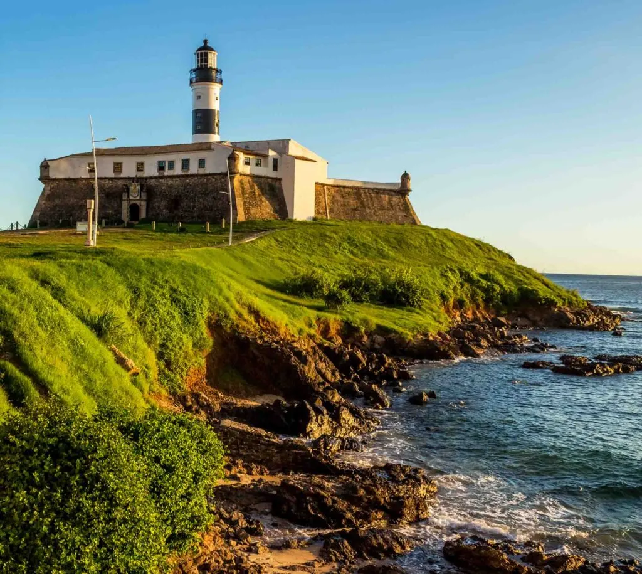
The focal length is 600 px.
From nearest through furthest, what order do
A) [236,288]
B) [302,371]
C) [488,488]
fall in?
1. [488,488]
2. [302,371]
3. [236,288]

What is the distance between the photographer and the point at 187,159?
78812mm

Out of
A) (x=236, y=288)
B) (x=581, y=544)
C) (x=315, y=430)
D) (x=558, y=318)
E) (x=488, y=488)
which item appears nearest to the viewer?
(x=581, y=544)

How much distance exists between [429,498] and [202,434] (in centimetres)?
914

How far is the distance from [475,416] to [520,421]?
2329 millimetres

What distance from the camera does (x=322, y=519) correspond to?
1906 cm

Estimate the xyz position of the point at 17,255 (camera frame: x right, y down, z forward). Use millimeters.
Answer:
(-19648, -2068, 38750)

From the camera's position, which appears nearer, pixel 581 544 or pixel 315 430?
pixel 581 544

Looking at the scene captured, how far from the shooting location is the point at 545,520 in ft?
67.2

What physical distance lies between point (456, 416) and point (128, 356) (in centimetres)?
1732

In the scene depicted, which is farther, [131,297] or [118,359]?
[131,297]

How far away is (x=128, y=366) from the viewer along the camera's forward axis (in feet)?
84.5

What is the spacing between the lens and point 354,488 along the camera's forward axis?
2083 centimetres

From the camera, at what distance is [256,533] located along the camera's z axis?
18.1 metres

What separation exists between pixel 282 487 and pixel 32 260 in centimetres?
2137

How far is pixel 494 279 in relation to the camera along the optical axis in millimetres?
74312

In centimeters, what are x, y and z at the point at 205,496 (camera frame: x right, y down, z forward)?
(-340, 619, 1772)

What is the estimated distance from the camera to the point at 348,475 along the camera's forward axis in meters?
22.5

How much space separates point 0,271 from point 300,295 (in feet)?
90.9

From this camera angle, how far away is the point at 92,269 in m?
32.2

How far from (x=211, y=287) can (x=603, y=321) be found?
5626 centimetres

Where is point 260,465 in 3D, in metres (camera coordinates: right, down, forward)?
(-2.34, 6.91, 23.17)

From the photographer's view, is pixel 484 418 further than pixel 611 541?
Yes
